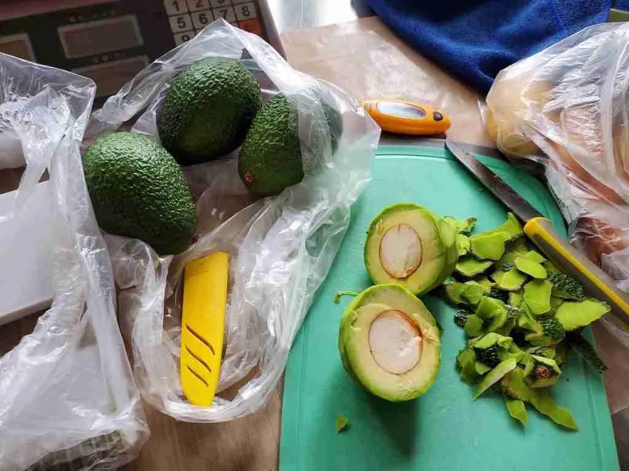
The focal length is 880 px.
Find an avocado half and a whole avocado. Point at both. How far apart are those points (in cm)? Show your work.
Avocado half: pixel (390, 342), depth ≈ 60.6 cm
Whole avocado: pixel (139, 192), depth ≈ 61.3 cm
Difference across the image ≈ 20.2 cm
Depth difference = 61.3 - 60.6 = 0.7 cm
Straight-line distance = sqrt(difference across the image^2 + depth difference^2) = sqrt(20.2^2 + 0.7^2) = 20.2 cm
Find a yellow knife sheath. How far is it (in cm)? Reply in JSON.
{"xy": [203, 325], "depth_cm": 62.9}
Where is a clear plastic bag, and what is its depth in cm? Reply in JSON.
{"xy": [238, 230], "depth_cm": 69.2}
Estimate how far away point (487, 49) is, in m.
0.828
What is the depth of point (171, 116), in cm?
67.6
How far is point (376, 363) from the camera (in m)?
0.601
